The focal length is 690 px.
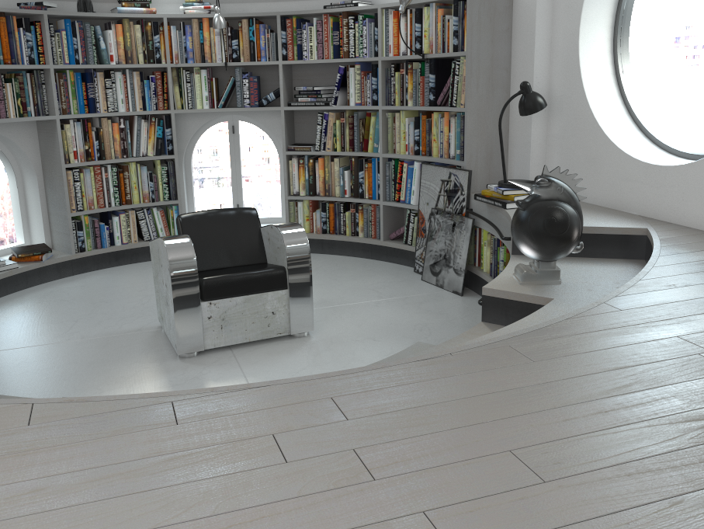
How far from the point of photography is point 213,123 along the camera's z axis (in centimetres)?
630

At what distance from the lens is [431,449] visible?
5.06 feet

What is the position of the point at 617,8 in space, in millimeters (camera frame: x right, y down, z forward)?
(1666, -1604, 4310)

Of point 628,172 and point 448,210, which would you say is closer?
point 628,172

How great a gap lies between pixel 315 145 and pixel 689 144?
19.0 metres

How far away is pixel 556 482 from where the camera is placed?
1.41 metres

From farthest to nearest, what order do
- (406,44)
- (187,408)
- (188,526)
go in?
(406,44)
(187,408)
(188,526)

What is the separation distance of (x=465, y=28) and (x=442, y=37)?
0.25 metres

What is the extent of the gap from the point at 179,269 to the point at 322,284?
1.63 metres

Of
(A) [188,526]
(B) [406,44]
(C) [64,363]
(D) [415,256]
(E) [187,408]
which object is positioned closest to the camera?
(A) [188,526]

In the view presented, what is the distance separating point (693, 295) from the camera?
255 cm

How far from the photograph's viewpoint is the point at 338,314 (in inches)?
178

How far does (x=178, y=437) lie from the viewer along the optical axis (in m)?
1.61

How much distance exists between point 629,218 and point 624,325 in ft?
6.00

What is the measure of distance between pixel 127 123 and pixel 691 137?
790 inches

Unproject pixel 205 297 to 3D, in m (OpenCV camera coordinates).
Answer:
(-0.82, 0.19, 3.82)

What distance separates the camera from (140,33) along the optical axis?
18.1ft

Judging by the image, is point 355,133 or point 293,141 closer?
point 355,133

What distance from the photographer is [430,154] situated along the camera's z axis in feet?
17.4

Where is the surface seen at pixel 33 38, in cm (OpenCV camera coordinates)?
(-240, -170, 509)

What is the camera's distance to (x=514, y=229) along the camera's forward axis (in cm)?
327

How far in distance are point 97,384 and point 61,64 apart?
9.40ft

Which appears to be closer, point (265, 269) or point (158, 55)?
point (265, 269)
